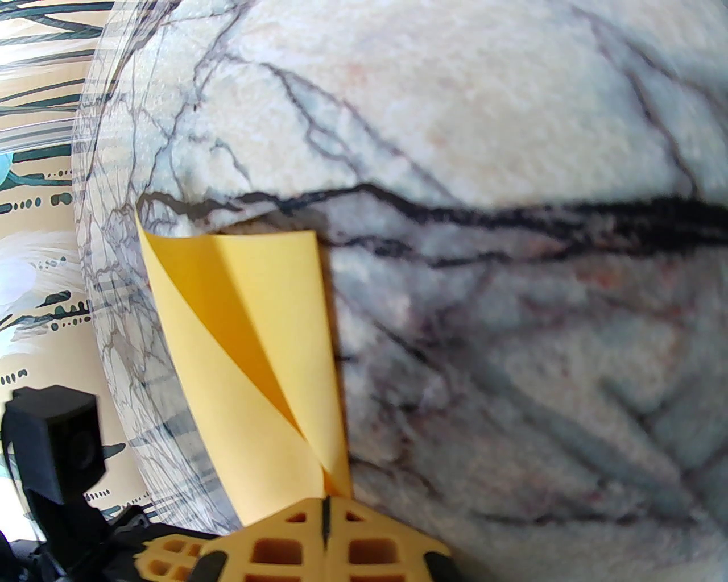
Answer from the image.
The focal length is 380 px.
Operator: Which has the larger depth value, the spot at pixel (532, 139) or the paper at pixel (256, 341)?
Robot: The paper at pixel (256, 341) is more distant.
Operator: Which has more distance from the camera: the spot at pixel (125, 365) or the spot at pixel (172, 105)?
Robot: The farther one is the spot at pixel (125, 365).
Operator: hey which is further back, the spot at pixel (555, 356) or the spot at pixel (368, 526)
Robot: That would be the spot at pixel (368, 526).
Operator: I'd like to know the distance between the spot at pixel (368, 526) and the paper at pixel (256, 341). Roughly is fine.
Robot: Roughly 52 mm.
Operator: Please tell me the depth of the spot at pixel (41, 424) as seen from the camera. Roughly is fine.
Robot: About 105 mm from the camera.
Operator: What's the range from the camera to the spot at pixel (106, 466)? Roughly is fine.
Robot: About 141 mm.
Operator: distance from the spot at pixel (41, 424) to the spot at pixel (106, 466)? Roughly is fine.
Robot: Somewhere around 47 mm.
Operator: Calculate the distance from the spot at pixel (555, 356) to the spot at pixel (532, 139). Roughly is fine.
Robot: I get 29 mm.
